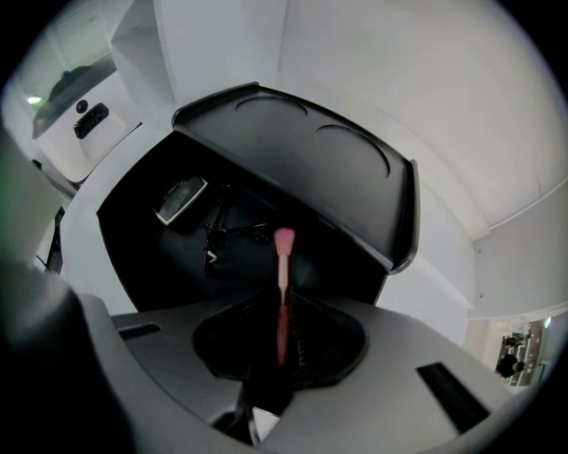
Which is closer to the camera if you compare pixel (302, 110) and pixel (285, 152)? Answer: I'd say pixel (285, 152).
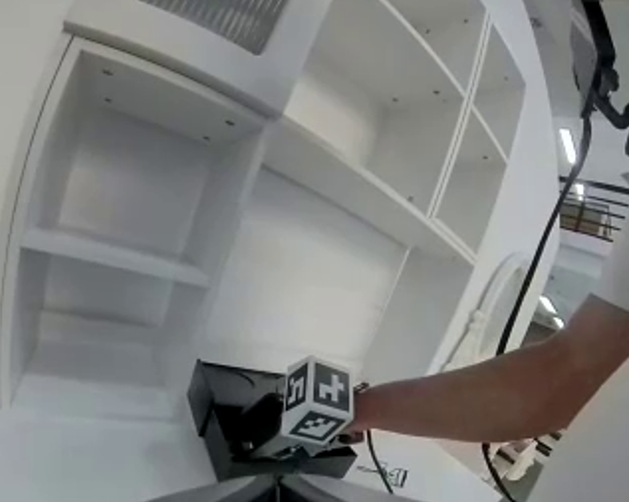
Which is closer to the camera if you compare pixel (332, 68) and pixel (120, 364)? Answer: I'd say pixel (120, 364).
